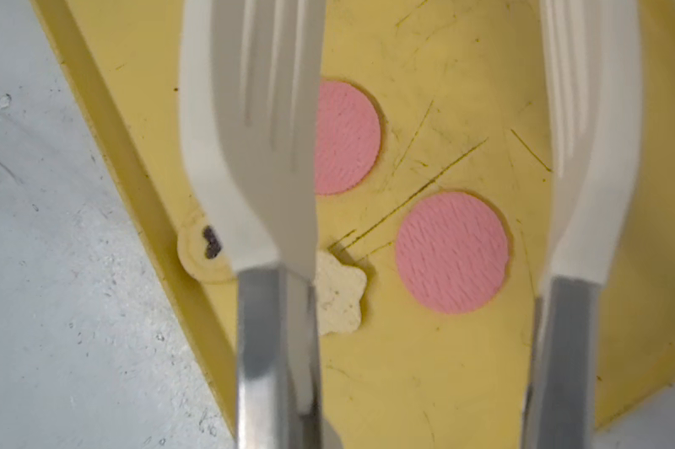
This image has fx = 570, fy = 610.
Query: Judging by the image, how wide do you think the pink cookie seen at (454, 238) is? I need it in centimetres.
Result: Around 4.3 centimetres.
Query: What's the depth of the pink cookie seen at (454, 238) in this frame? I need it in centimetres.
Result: Around 21.8 centimetres.
